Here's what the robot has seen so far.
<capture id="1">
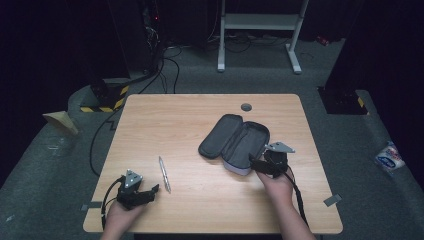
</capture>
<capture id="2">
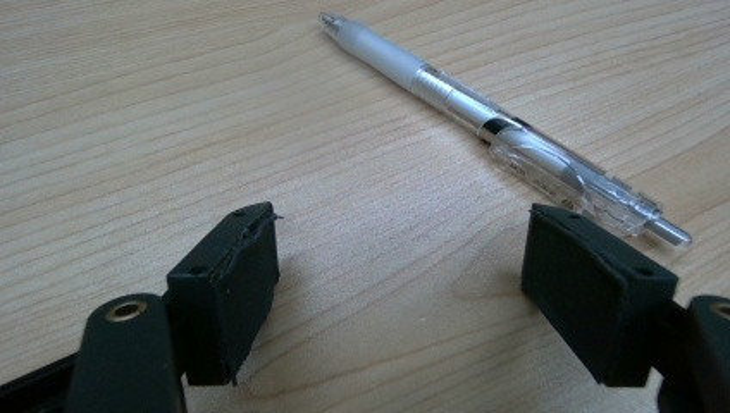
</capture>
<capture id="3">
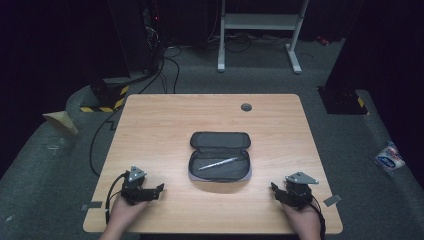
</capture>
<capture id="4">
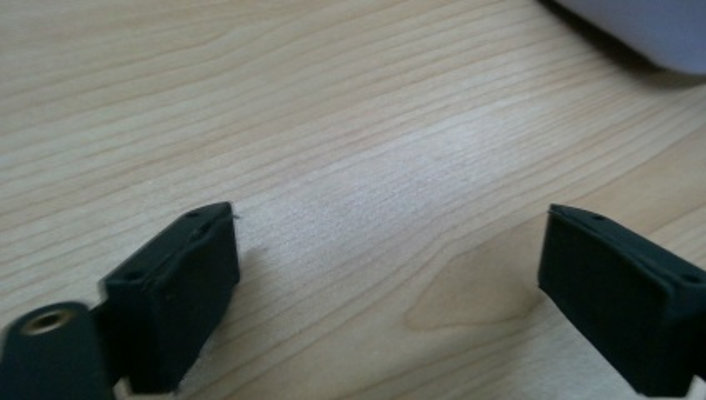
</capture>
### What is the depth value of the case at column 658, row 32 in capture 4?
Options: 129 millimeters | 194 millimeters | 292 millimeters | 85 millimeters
129 millimeters

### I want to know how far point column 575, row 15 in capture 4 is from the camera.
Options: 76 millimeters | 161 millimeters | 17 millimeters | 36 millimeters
161 millimeters

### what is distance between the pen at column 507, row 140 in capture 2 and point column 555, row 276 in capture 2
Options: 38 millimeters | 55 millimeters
55 millimeters

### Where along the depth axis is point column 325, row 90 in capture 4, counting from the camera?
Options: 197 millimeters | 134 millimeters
134 millimeters

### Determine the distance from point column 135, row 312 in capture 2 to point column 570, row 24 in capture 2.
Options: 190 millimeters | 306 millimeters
190 millimeters

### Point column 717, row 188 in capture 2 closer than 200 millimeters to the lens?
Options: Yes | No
Yes

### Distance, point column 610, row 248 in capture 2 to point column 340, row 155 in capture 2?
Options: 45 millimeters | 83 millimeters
83 millimeters

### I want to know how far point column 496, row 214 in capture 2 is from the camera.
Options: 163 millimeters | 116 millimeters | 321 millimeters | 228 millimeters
116 millimeters

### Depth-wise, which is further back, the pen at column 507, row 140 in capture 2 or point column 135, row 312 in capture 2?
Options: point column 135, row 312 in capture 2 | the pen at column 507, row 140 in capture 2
the pen at column 507, row 140 in capture 2

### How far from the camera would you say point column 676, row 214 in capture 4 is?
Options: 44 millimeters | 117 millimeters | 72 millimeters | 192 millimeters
117 millimeters

